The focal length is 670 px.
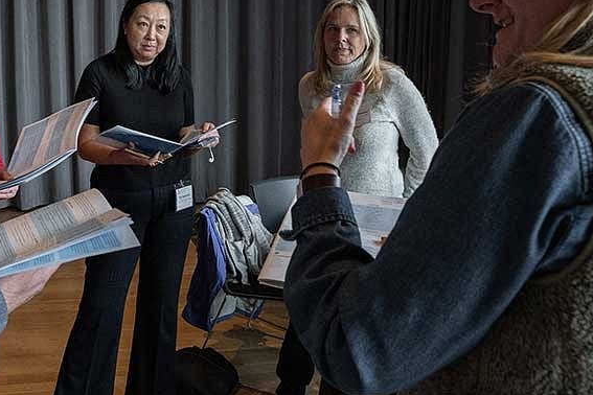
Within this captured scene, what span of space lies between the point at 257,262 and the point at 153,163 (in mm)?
799

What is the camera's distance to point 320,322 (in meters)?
0.82

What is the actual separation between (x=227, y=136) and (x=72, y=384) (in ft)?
11.5

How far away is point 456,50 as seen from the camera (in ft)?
15.0

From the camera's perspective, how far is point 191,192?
246 centimetres

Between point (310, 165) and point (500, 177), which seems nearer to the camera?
point (500, 177)

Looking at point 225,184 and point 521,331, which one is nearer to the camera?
point 521,331

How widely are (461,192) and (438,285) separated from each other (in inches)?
3.9

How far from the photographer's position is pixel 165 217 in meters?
2.40

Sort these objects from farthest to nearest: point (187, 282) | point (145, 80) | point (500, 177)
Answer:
point (187, 282), point (145, 80), point (500, 177)

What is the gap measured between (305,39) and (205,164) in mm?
1355

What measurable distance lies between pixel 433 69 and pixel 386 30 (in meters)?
0.69

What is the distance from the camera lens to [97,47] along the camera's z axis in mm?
5086

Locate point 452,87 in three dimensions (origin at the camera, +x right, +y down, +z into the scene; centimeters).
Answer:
(102, -75, 466)

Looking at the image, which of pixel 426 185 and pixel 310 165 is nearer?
pixel 426 185

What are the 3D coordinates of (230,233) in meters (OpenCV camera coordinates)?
(-0.28, 0.15, 2.80)

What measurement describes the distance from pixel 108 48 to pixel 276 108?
1517 millimetres

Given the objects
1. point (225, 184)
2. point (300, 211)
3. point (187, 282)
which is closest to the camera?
point (300, 211)

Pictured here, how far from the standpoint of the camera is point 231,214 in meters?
2.86

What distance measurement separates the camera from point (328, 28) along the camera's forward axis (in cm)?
259

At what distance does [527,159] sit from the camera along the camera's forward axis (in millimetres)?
701

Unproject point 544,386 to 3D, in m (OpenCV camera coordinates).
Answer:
(0.25, 0.19, 0.77)

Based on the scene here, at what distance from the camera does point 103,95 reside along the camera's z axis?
233 centimetres
